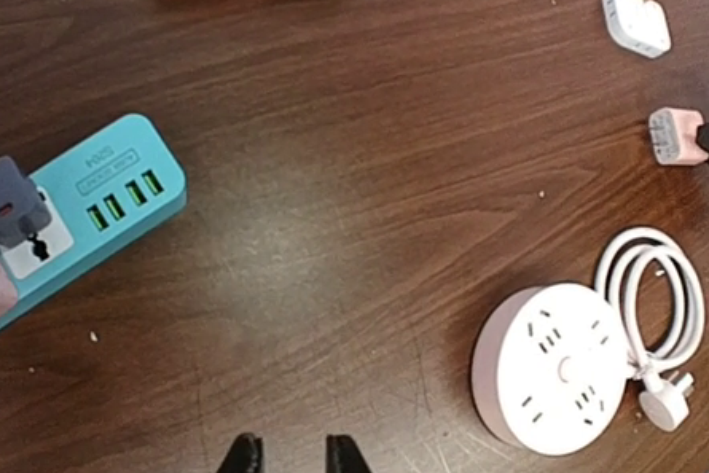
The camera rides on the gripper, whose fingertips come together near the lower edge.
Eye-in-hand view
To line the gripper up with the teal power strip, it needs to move 0.084m to the left.
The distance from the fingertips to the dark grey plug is 0.165m.
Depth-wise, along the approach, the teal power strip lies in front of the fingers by 0.159m.
